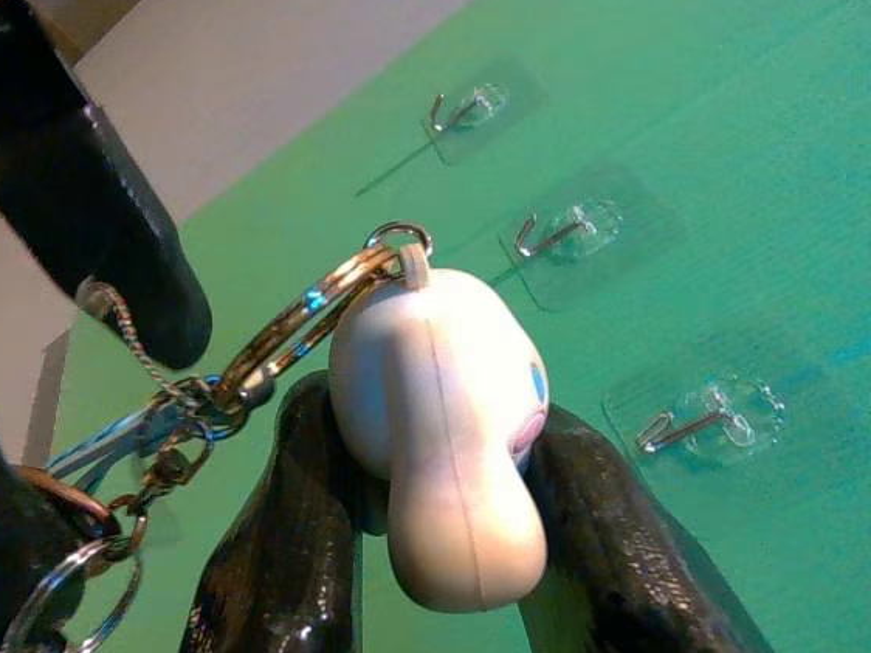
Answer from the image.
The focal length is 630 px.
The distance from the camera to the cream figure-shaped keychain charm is 67 mm.
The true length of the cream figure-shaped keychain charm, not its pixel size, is 37 mm.
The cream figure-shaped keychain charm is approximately 24 mm in width.
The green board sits 241 mm from the camera.
